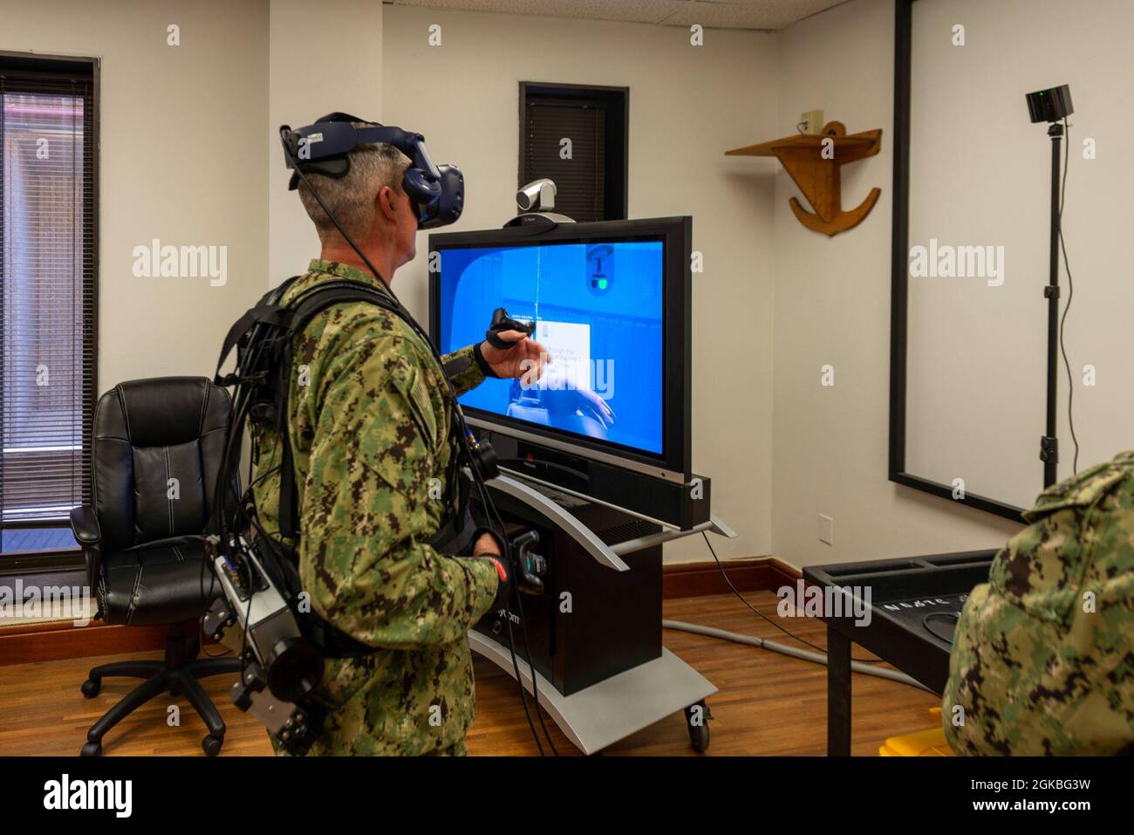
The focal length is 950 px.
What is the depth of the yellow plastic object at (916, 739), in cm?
202.3
